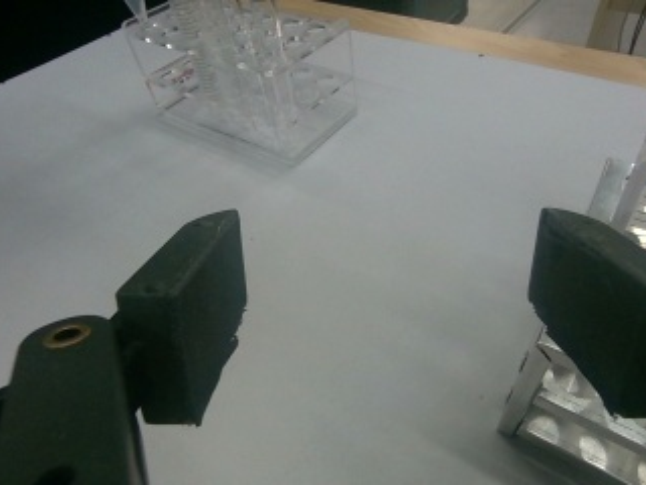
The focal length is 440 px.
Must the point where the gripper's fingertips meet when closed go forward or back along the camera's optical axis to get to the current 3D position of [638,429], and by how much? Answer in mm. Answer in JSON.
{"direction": "forward", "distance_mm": 21}

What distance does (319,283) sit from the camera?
24.2 centimetres

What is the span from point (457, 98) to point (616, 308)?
12.45 inches

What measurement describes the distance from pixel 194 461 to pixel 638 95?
39.1 cm

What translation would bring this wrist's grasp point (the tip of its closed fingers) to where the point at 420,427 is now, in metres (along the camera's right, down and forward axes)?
(0.024, 0.072, 0.073)

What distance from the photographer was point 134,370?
0.073 metres

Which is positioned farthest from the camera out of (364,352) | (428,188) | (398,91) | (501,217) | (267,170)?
(398,91)

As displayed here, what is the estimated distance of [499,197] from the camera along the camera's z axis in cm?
27.1

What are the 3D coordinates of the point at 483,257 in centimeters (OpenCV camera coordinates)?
(9.0, 0.8, 23.9)

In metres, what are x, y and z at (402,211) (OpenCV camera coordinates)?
(0.051, -0.020, 0.273)

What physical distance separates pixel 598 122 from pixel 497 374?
0.743ft

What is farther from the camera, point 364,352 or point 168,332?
point 364,352

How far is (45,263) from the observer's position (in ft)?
0.915

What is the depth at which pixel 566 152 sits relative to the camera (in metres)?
0.291

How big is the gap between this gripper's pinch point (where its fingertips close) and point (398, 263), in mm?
136

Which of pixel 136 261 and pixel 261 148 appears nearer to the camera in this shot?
pixel 136 261

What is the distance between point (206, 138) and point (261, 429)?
0.782ft

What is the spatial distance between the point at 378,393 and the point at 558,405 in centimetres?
7.8

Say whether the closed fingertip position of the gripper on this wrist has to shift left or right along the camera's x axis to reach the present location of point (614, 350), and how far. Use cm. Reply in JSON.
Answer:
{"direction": "right", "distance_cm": 3.3}

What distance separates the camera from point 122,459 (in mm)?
49

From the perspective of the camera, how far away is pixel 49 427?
5.4cm

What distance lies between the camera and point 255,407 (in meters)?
0.200

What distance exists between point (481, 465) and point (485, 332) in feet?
0.203

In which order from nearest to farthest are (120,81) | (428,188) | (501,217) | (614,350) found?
(614,350) < (501,217) < (428,188) < (120,81)

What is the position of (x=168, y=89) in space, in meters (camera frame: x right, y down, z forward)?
(-0.140, -0.140, 0.412)

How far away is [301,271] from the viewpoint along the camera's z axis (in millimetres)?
250

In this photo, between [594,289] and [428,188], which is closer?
[594,289]
